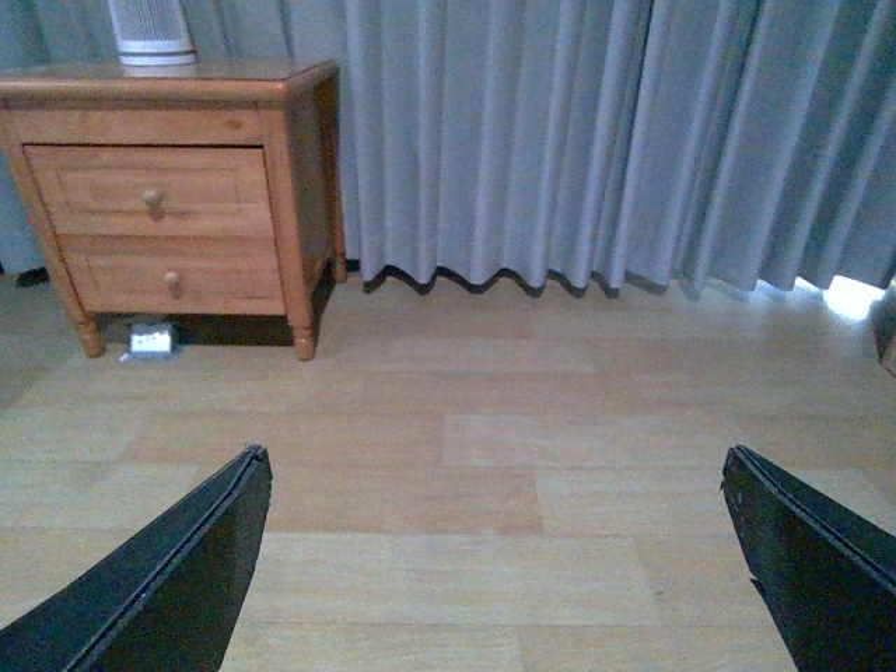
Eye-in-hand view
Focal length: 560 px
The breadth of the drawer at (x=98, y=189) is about 0.144 m.
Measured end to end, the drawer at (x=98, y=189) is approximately 0.368 m.
